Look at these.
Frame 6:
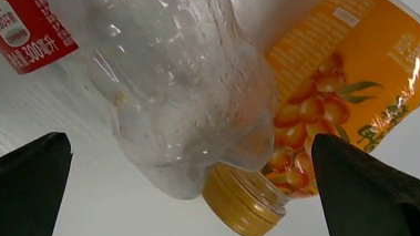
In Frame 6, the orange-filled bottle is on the right.
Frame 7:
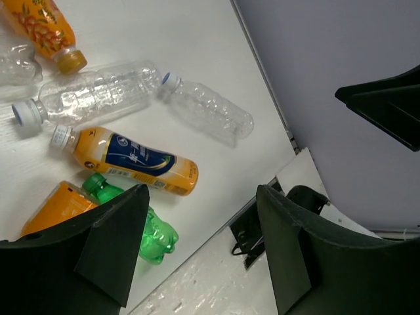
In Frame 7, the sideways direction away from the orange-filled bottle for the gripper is right.
